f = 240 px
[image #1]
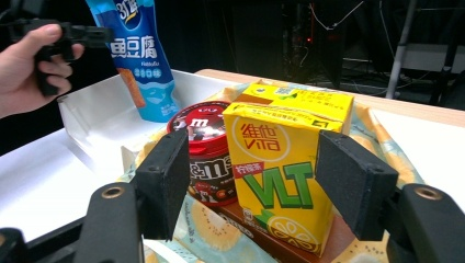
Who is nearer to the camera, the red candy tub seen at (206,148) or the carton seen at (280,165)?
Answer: The carton
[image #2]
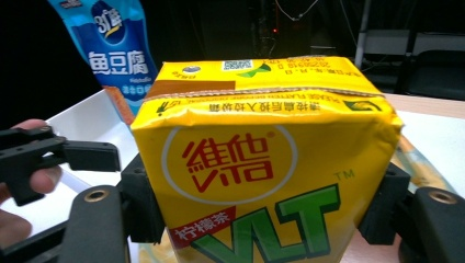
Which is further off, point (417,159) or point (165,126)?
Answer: Point (417,159)
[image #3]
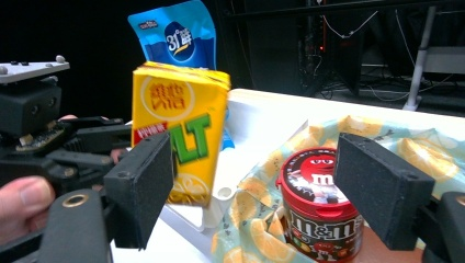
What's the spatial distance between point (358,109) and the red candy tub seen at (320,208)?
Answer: Roughly 419 millimeters
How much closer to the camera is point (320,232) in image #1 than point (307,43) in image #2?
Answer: 1445 millimeters
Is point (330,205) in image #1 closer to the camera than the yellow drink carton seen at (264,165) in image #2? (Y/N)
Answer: N
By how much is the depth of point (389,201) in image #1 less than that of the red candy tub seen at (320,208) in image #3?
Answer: 92 millimeters
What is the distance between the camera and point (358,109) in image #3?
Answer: Roughly 509 millimeters
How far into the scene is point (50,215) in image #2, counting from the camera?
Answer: Roughly 334 millimeters
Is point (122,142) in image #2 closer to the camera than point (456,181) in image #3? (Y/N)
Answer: N
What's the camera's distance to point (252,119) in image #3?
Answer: Roughly 423 millimeters
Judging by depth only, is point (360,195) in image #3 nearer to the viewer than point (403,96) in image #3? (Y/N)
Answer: Y
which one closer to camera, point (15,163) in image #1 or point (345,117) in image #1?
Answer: Point (345,117) in image #1
